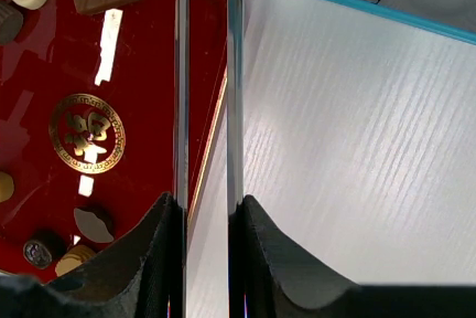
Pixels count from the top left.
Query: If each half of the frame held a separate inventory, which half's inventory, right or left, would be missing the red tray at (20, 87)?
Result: right
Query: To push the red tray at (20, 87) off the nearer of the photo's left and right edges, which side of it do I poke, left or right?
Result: right
